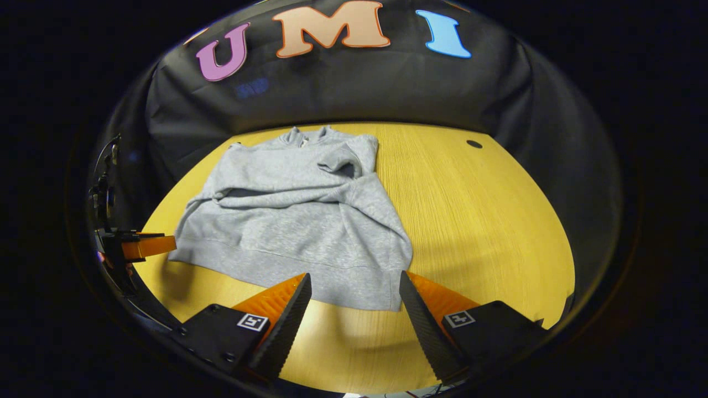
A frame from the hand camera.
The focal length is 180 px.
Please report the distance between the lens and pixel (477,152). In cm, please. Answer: 40.0 centimetres.
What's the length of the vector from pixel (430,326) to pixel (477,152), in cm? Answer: 51.8 centimetres.
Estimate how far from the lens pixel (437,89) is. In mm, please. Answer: 421 millimetres.
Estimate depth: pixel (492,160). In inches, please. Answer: 14.7 inches.
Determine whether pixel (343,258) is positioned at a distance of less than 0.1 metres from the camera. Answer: No.
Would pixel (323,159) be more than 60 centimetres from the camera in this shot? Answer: No.
